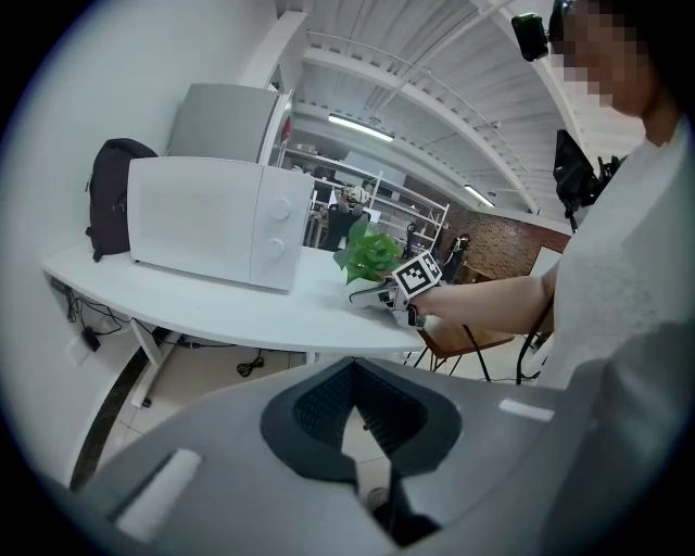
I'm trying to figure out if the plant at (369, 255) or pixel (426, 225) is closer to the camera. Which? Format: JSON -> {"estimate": "plant at (369, 255)"}
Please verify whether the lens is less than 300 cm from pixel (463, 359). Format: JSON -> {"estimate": true}
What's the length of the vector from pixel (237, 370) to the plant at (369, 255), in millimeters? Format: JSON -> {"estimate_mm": 1074}
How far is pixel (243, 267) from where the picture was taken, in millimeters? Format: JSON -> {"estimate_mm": 304}
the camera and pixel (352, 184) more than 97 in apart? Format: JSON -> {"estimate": true}
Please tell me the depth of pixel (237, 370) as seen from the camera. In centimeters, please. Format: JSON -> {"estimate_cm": 81.9}
